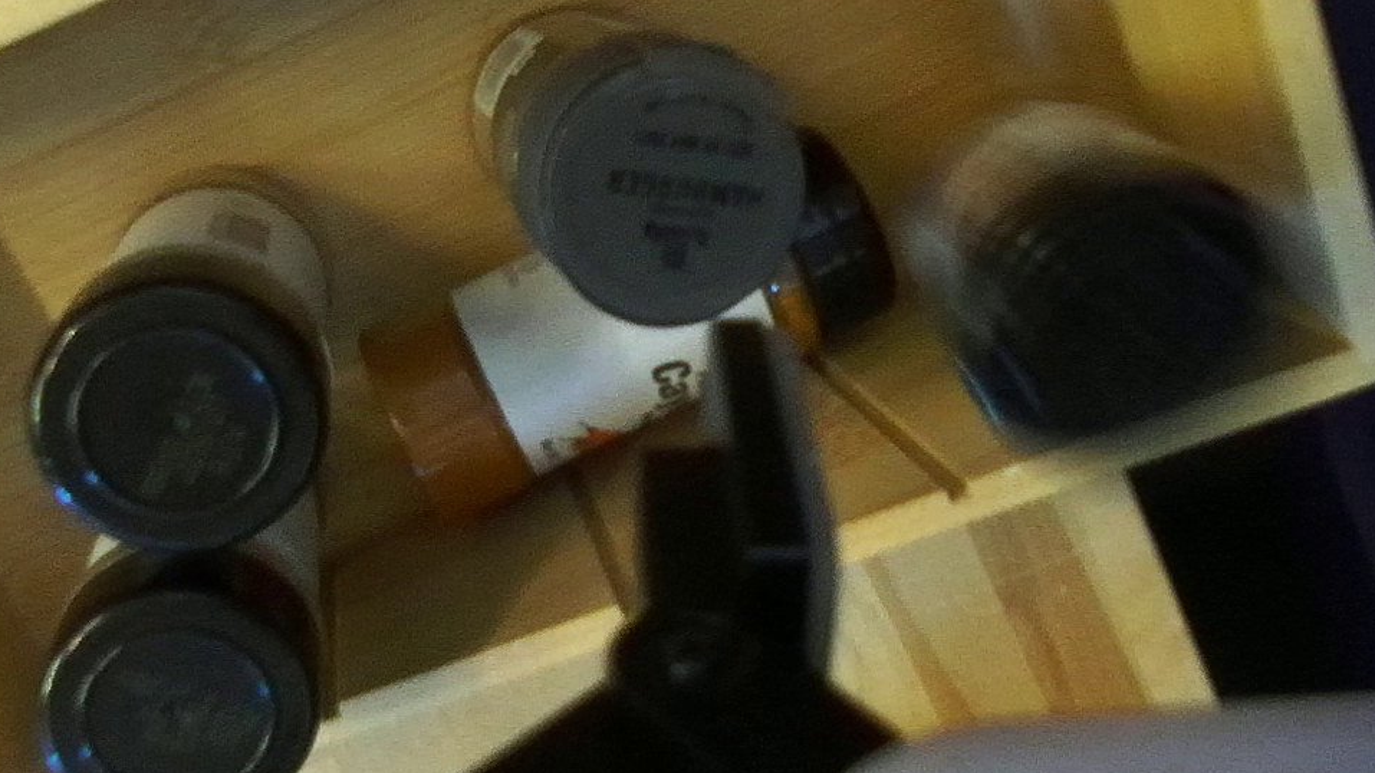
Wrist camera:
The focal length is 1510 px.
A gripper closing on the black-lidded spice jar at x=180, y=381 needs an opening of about 0.04 m.
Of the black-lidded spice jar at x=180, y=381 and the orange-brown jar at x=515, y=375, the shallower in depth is the black-lidded spice jar.
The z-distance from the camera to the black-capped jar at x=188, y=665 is 0.24 m.
